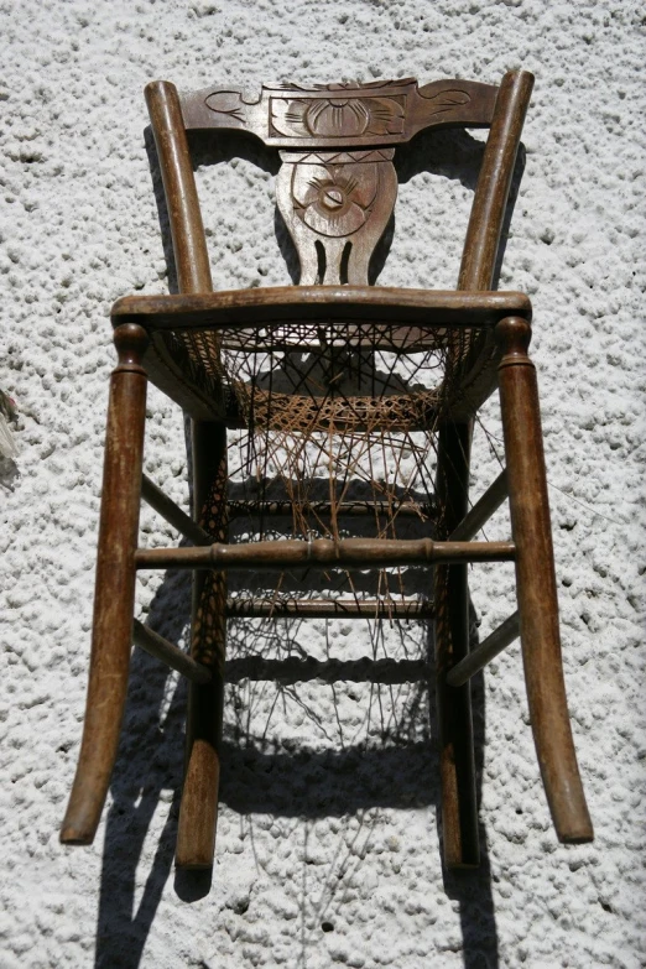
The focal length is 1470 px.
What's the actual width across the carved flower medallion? 0.09 m
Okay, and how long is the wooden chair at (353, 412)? 0.80 m
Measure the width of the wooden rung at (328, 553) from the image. 0.02 m
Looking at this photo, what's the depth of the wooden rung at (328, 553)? 1.29 m
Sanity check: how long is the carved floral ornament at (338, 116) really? 0.15 m
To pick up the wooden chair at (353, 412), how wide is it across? 0.43 m
